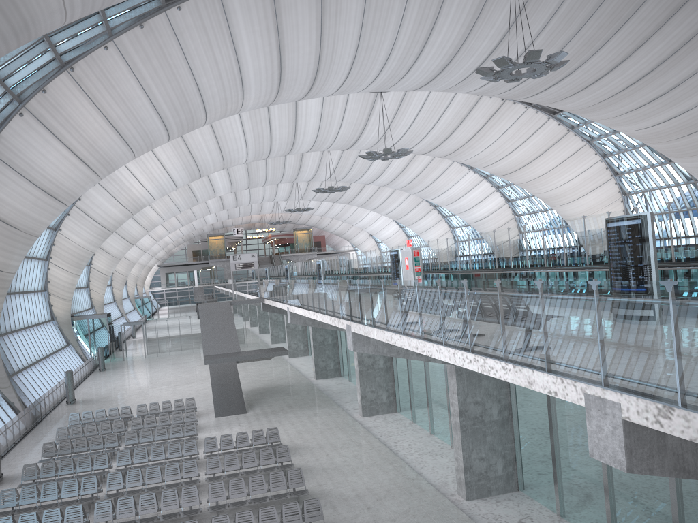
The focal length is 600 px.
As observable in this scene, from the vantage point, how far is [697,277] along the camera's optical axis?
1055 centimetres

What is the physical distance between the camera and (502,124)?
50530 millimetres

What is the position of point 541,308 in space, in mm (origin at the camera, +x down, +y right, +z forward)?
(539, 2190, 6874)

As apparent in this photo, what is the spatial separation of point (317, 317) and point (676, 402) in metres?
14.9

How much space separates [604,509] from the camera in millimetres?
12988

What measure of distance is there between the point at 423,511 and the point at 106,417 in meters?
17.7

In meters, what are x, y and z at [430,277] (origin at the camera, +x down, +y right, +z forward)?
(0.59, 3.01, 22.31)

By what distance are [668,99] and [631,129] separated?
15.8ft

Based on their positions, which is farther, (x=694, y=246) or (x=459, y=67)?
(x=459, y=67)

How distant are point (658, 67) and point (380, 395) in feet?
81.2

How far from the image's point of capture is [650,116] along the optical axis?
38414 millimetres

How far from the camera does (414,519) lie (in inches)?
589

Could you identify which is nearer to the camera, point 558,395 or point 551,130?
point 558,395

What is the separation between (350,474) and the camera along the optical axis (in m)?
18.6

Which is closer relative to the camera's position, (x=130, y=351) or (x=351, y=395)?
(x=351, y=395)

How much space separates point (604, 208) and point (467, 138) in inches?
596

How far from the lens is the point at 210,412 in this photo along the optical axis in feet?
94.2

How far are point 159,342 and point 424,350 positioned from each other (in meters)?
45.1

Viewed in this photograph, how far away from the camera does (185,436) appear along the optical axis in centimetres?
2352

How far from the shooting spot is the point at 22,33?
14.4 metres

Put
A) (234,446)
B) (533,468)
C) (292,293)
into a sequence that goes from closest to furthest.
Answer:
(533,468) < (234,446) < (292,293)

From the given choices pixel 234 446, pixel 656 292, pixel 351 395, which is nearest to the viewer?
pixel 656 292

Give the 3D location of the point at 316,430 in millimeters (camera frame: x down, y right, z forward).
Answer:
(6690, -1279, 23875)
